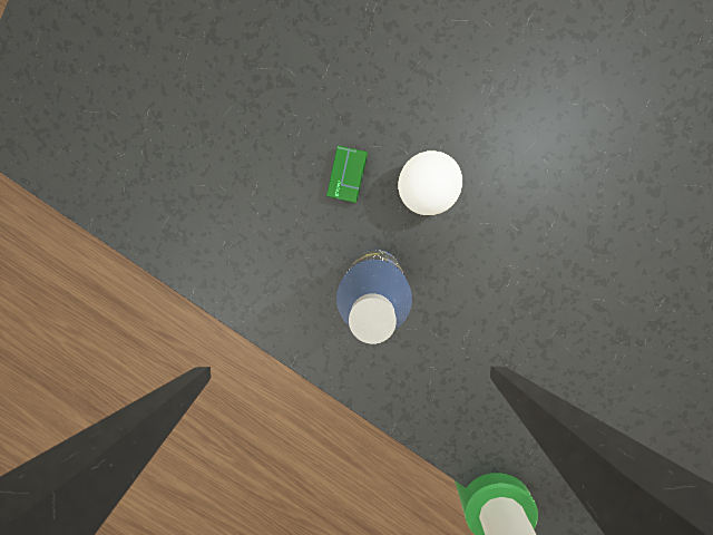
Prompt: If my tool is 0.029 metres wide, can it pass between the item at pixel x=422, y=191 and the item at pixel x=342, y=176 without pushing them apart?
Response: yes

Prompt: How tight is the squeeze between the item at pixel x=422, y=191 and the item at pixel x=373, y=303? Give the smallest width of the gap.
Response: 0.054 metres

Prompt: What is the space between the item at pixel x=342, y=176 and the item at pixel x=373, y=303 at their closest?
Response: 0.058 metres

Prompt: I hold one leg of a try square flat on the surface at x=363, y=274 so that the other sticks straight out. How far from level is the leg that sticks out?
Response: 25 degrees

